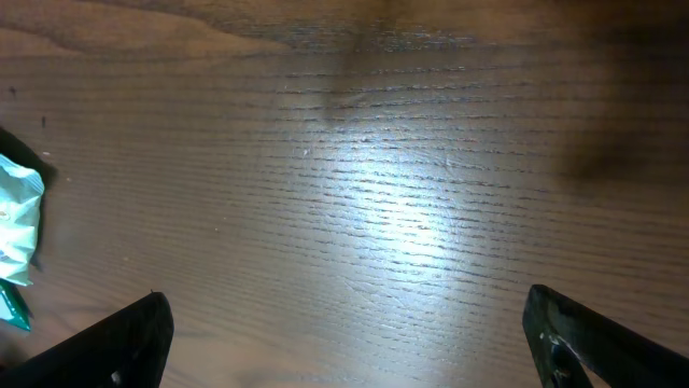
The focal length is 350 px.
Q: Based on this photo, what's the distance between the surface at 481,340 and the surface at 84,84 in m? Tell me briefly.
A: Estimated: 0.22 m.
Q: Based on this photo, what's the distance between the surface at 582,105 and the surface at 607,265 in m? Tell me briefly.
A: Estimated: 0.06 m.
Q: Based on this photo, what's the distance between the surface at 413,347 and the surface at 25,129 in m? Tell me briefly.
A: Estimated: 0.24 m.
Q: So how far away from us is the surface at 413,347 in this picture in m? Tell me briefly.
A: Maybe 0.17 m.
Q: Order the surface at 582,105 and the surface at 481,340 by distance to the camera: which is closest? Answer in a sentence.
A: I'd say the surface at 582,105.
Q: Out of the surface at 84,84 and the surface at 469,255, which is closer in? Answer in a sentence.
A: The closer one is the surface at 469,255.
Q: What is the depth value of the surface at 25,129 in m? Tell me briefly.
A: 0.19 m or so.
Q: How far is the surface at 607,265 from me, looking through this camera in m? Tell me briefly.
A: 0.12 m, roughly.
